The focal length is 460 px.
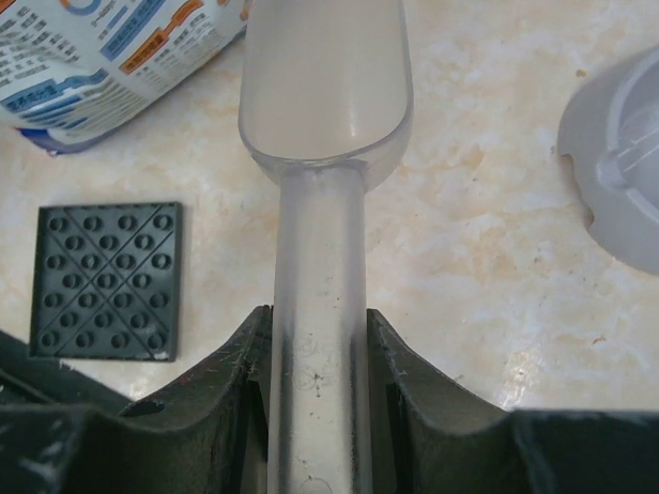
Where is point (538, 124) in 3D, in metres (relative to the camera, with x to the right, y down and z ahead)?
(0.157, -0.092, 0.345)

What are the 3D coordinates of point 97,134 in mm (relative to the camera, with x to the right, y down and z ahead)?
(-182, -88, 362)

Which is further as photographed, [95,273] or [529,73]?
[95,273]

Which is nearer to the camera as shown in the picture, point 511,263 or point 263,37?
point 263,37

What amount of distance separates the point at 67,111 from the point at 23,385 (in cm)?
24.4

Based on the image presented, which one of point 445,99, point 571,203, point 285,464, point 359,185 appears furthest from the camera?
point 445,99

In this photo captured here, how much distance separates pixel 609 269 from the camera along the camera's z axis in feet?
1.06

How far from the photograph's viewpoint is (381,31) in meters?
0.14

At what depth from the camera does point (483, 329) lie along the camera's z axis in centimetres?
33.3

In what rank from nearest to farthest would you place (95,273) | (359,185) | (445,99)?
(359,185) < (445,99) < (95,273)

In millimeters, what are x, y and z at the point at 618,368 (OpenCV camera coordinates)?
(200, 84, 314)

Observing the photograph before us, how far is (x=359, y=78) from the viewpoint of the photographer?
135 mm

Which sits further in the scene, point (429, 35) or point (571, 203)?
point (429, 35)

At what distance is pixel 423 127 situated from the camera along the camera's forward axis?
360 millimetres

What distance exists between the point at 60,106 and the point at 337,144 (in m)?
0.25

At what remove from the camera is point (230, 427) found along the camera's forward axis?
0.06m

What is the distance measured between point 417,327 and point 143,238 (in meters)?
0.23

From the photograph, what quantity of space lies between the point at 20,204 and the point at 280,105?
15.08 inches

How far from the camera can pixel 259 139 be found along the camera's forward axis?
13.6 cm

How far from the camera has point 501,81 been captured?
35.4 centimetres

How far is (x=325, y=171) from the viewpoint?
5.16 inches

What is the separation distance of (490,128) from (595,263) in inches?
4.89

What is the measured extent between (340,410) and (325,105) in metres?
0.08
